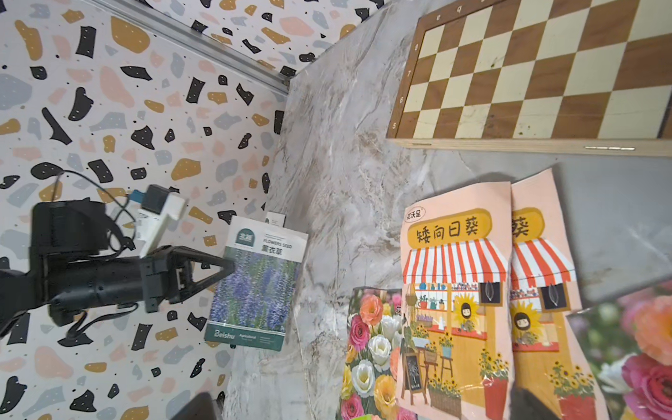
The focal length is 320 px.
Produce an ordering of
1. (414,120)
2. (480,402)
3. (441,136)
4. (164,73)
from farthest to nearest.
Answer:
(164,73), (414,120), (441,136), (480,402)

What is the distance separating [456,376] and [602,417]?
0.301 feet

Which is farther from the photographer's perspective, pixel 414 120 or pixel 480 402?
pixel 414 120

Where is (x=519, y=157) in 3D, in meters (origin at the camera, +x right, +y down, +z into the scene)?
(0.140, -0.037, 0.233)

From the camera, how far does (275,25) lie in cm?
62.4

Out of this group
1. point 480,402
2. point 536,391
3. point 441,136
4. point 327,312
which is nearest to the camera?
point 536,391

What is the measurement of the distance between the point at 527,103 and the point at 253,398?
0.576 meters

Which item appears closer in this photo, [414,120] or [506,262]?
[506,262]

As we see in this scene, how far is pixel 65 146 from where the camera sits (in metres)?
0.640

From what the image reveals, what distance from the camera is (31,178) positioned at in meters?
0.620

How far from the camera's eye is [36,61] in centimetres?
61.8

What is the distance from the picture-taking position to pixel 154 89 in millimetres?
700

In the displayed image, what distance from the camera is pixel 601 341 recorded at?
0.162 metres

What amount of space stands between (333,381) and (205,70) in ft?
2.185

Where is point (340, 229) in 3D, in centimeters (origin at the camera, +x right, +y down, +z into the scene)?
(0.9, 2.6, 42.8)

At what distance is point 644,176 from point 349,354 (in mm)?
292

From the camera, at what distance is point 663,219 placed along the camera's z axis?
15.4 cm

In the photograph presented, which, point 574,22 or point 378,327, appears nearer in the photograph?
point 574,22

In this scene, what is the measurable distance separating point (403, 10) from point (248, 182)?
20.20 inches

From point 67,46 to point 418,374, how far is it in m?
0.780

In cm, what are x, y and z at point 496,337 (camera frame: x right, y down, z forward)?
(11.2, 8.3, 20.8)

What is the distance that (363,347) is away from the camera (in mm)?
334

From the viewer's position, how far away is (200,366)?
74.7cm
